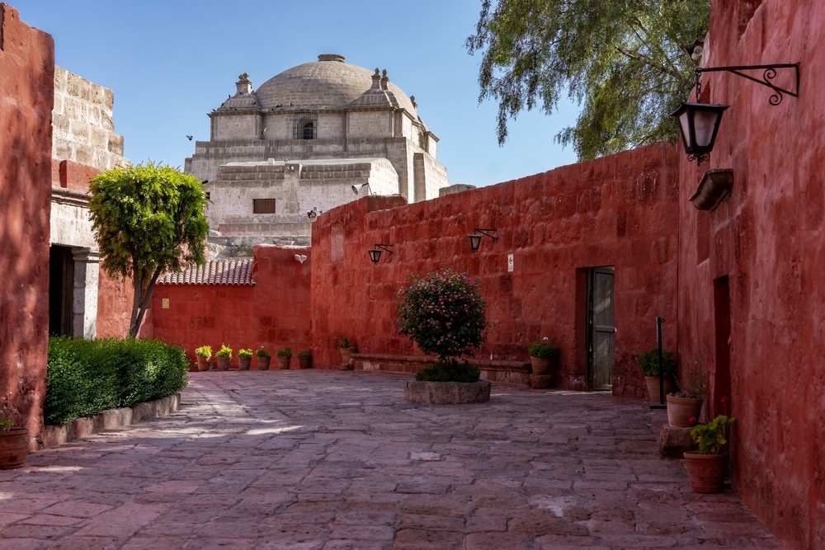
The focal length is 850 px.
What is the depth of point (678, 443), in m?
6.336
